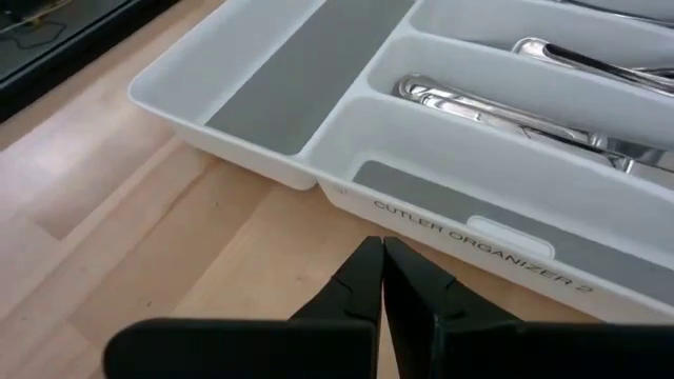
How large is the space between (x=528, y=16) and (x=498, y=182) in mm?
128

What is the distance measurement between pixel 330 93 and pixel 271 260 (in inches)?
4.98

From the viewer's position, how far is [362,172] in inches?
7.73

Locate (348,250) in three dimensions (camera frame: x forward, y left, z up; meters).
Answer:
(0.178, -0.004, -0.030)

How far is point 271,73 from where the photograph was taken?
260mm

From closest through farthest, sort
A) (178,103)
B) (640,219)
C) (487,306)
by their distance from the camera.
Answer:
(487,306)
(640,219)
(178,103)

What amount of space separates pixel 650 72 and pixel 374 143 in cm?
16.8

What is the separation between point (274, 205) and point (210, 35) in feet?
0.436

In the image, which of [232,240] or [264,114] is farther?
[264,114]

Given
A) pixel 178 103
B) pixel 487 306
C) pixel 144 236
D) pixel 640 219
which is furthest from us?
pixel 178 103

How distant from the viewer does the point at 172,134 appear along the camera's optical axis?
0.239 metres

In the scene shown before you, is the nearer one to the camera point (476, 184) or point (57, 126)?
point (476, 184)

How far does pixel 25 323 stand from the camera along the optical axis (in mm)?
166

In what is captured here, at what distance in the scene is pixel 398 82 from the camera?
0.705ft

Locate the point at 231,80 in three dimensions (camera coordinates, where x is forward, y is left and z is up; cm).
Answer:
(25.3, 8.1, 8.4)

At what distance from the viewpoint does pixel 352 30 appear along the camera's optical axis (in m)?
0.283

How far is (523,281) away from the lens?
0.489ft

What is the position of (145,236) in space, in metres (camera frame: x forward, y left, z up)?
(0.189, 0.108, -0.024)

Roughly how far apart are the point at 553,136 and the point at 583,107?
0.021 m

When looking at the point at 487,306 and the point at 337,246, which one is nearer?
the point at 487,306

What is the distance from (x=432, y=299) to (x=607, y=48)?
0.768ft

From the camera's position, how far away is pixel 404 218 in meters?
0.149

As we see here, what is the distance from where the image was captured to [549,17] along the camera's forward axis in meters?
0.216
